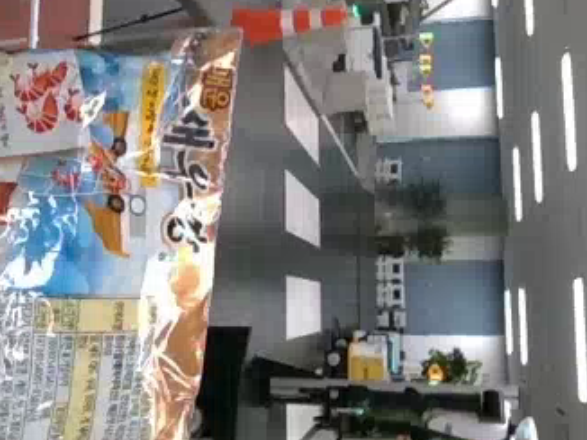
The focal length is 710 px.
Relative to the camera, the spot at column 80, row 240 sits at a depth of 21 cm.
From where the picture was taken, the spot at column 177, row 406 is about 23 cm away.
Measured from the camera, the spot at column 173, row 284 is 23 cm away.
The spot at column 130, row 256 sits 22 cm from the camera.
